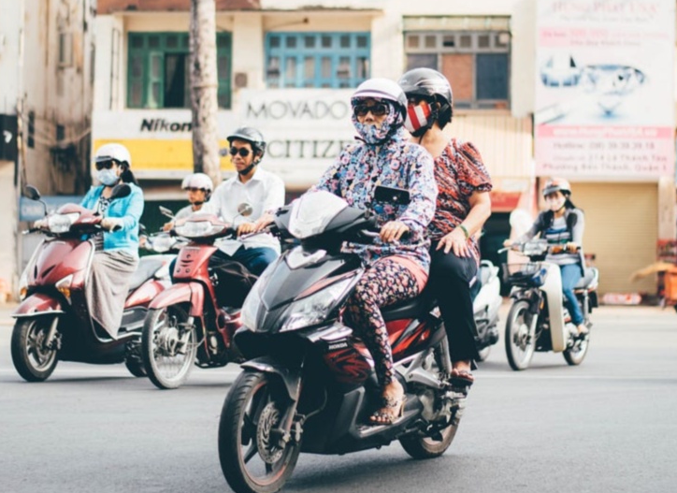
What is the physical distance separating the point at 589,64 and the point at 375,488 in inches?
1117

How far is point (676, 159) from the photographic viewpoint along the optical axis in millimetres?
34120

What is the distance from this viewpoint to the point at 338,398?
19.8 ft

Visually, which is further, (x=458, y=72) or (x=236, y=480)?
(x=458, y=72)

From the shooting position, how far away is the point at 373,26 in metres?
34.2

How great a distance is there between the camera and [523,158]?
111ft

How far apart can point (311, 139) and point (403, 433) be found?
88.3ft

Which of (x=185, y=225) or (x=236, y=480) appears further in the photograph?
(x=185, y=225)

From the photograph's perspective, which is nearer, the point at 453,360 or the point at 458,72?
the point at 453,360

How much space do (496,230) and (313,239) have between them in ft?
98.5

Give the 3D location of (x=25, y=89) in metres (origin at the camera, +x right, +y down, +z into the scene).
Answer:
(-7.45, -3.74, 33.76)

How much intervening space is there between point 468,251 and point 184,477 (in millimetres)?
1677

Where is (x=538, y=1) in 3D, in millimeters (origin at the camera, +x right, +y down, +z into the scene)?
(4644, -5712, 33623)

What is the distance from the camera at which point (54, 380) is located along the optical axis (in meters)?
11.5

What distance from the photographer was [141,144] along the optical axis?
33691mm

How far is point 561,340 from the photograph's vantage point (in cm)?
1374

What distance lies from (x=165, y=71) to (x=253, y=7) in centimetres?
272

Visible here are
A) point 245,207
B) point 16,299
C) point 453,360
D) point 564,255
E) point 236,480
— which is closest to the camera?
point 236,480

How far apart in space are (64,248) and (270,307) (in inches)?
218

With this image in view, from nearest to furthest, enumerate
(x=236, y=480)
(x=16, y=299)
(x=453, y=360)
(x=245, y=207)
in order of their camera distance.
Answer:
(x=236, y=480) → (x=453, y=360) → (x=245, y=207) → (x=16, y=299)

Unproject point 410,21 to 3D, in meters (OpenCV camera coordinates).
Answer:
(1.70, -5.34, 34.14)

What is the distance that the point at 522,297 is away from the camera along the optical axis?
1369 cm

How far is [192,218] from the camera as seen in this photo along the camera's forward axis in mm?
10663
